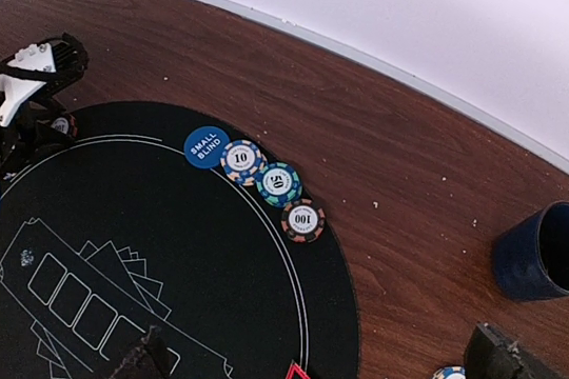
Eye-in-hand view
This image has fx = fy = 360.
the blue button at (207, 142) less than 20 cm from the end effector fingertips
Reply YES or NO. NO
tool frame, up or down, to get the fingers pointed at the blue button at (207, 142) down
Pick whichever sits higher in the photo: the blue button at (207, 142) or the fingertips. the blue button at (207, 142)
